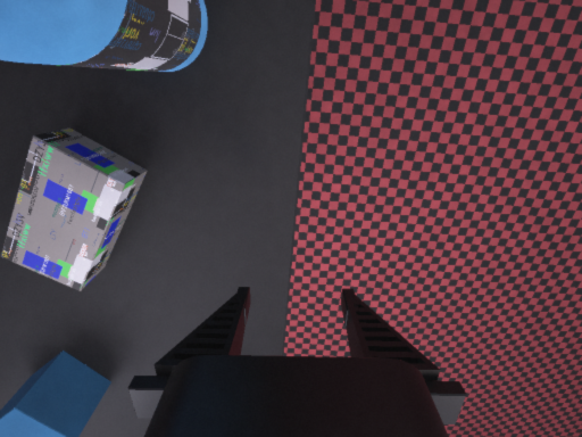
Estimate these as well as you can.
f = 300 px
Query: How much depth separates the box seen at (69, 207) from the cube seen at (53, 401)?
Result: approximately 0.075 metres
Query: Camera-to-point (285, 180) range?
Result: approximately 0.241 metres
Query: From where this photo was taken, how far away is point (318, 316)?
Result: approximately 1.369 metres
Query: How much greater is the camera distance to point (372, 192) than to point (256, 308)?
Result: approximately 0.827 metres
